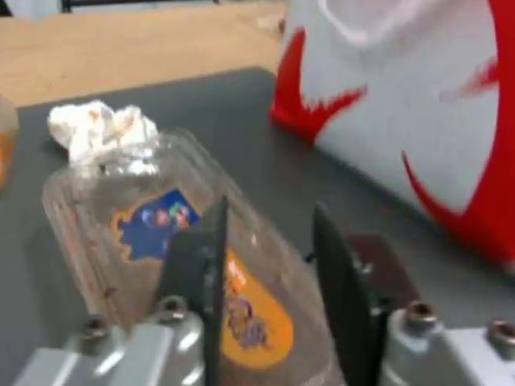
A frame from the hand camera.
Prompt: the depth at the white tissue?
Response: It's 30.1cm away.

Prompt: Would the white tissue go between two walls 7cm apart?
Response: Yes

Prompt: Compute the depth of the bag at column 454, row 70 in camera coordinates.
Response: I'd say 24.6cm.

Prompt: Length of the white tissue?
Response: Around 7.2cm, longest side.

